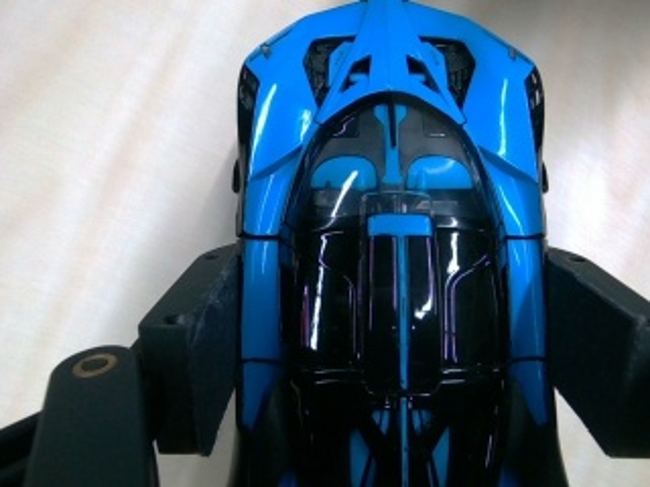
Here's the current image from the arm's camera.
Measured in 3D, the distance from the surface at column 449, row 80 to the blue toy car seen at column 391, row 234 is 3.7 centimetres.
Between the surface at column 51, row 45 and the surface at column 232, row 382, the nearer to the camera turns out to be the surface at column 232, row 382.
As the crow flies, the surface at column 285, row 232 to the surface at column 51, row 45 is 12.7 centimetres.
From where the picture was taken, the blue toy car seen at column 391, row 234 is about 7.1 centimetres away.
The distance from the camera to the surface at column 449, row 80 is 8.6 centimetres.
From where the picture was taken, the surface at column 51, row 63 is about 15.0 centimetres away.
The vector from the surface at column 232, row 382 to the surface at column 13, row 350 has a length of 8.8 centimetres.
